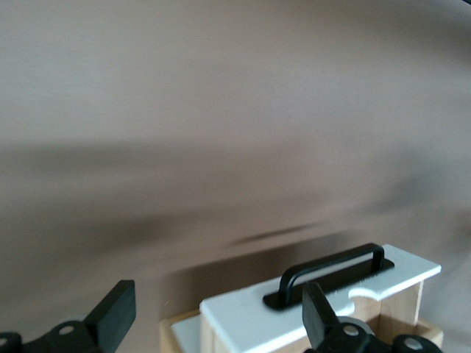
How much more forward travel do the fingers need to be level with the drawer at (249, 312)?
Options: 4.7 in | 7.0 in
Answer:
4.7 in
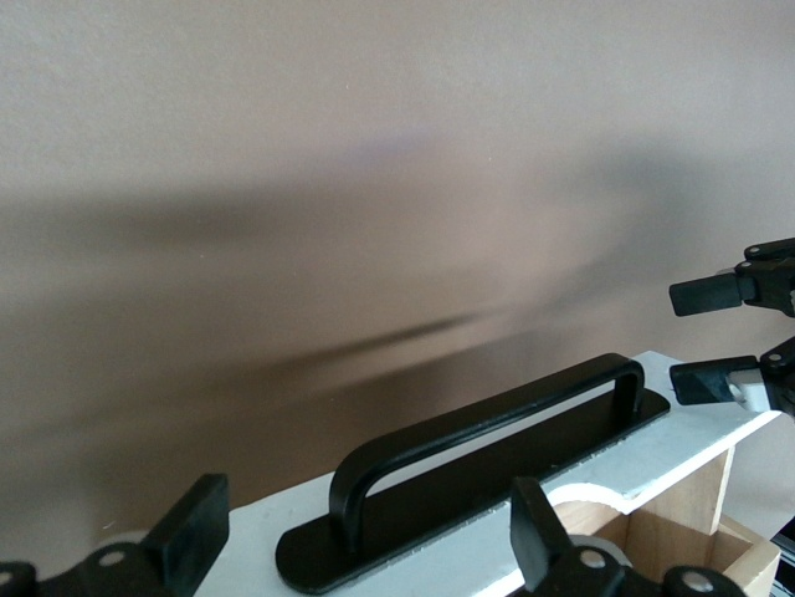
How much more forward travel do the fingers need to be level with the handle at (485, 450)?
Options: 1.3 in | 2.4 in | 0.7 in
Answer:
2.4 in
